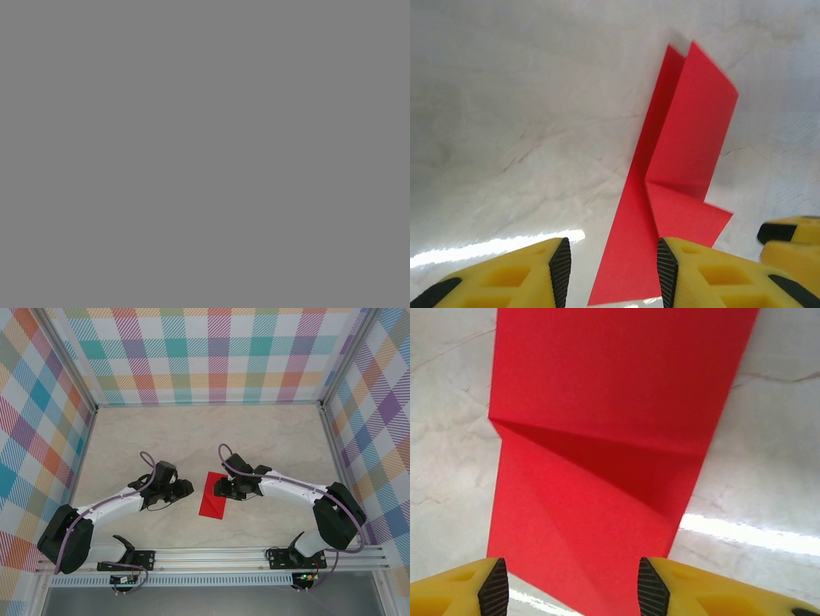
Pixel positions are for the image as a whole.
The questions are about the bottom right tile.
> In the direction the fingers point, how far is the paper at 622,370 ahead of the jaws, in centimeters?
About 7 centimeters, forward only.
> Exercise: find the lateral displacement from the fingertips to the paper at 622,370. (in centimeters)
Just about 2 centimeters right.
